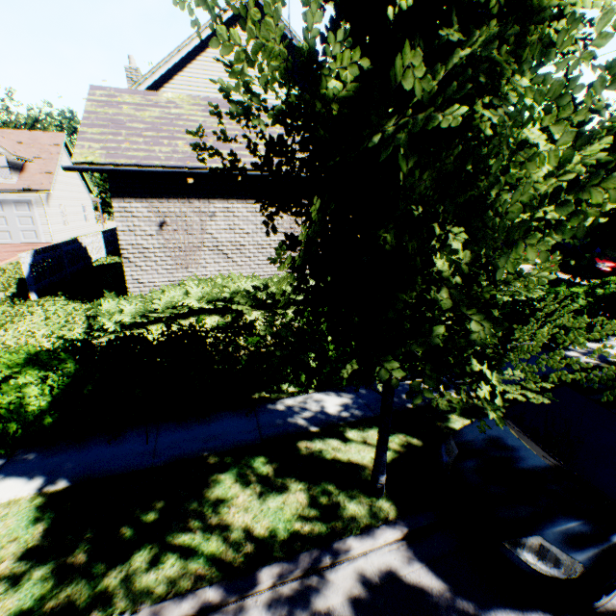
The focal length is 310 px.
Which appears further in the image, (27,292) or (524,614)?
(27,292)

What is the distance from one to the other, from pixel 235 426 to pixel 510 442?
4387mm

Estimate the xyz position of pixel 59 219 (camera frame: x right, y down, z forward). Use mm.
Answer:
(-18365, -6501, 22734)

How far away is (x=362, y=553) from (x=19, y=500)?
4.73m

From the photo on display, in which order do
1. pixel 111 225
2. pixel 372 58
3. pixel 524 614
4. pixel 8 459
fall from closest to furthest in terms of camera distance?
pixel 372 58
pixel 524 614
pixel 8 459
pixel 111 225

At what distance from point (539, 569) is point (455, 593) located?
94cm

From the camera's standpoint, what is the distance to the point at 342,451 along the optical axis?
518 centimetres

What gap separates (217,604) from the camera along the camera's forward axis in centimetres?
324

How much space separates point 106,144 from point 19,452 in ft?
22.7

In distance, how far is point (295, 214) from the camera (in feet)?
8.66

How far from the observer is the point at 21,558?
3.59 metres

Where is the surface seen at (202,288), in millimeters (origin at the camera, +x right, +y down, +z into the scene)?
(-2885, -540, 8430)

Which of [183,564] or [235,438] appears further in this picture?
[235,438]

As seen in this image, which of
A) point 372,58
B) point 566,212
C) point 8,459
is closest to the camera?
point 566,212

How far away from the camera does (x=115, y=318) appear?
791 cm

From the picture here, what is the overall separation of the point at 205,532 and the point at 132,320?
573cm

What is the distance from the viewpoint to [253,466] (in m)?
4.88

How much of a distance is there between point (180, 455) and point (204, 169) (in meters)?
6.72

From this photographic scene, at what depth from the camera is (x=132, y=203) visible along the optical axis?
7.88 metres

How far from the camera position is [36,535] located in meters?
3.84

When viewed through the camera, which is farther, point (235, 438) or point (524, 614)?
point (235, 438)

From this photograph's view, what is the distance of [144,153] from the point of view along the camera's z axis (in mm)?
7730

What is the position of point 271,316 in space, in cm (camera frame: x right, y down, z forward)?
(-23, 5, 195)
